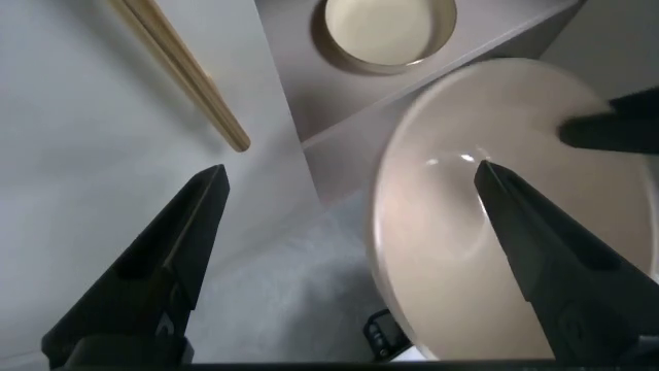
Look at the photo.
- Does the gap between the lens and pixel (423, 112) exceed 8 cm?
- Yep
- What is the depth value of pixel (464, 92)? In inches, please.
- 6.5 in
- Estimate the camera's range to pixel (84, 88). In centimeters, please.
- 14.4 cm
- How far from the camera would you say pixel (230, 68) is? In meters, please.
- 0.181 m
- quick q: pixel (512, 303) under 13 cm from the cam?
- Nope
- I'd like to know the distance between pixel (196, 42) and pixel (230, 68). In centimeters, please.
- 2.8 cm
